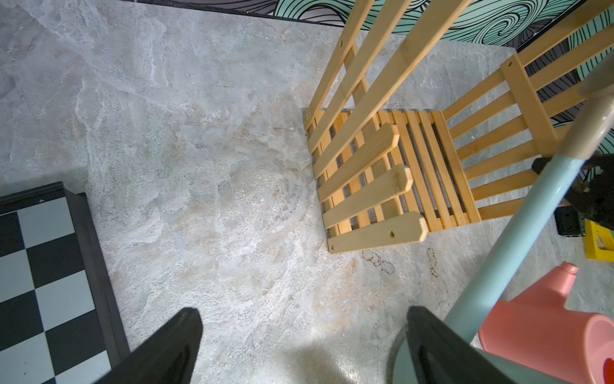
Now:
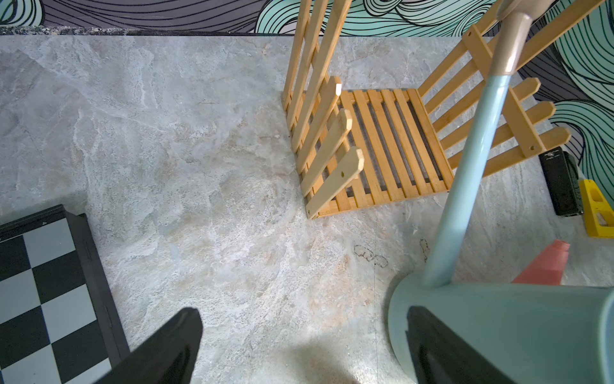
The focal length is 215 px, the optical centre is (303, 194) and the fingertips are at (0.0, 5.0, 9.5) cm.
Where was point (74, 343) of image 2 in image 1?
[69, 332]
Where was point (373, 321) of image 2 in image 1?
[376, 327]
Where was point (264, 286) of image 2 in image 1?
[270, 284]
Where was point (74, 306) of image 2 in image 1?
[71, 293]
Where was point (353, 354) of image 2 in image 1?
[355, 359]
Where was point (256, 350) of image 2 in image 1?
[258, 349]
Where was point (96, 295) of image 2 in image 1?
[95, 282]
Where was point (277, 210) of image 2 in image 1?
[287, 206]
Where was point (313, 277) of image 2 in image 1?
[320, 279]
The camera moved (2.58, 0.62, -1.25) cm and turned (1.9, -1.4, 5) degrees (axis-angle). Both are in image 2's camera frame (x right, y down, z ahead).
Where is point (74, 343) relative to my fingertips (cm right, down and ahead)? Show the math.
In image 1: (69, 332)
Lens distortion: small, but non-square pixels can throw off triangulation
Depth by eye: about 20.0 cm
Right of the camera: about -21.5 cm
Down from the camera: about 13.0 cm
From the fingertips = (right, down, depth) - fingertips = (-21.5, 13.0, 20.0) - (0.0, 5.0, 9.5) = (-21.5, 8.0, 10.5) cm
Between the fingers? no
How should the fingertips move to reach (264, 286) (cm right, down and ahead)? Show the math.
In image 1: (270, 284)
Lens distortion: small
Without the rotation = (270, 284) rotated by (-1.9, 1.4, -5) degrees = (283, 295)
Shift in x = 283 - 264 = 19 px
Pixels from centre = 283 - 303 = -20 px
Depth = (focal length * move right - pixels from centre * move ahead) / shift = (215 * 2.58 - (-20) * (-1.25)) / 19 = (554.7 - 25) / 19 = 529.7 / 19 = 27.9 cm
Right of the camera: about -5.0 cm
Down from the camera: about 11.1 cm
From the fingertips = (right, down, depth) - fingertips = (-5.0, 11.1, 27.9) - (0.0, 5.0, 9.5) = (-5.0, 6.1, 18.4) cm
Between the fingers? no
